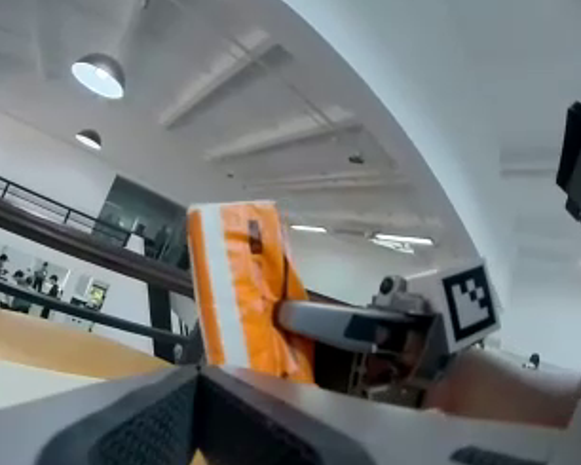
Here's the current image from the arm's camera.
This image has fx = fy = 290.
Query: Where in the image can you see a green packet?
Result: I don't see the green packet anywhere in the frame.
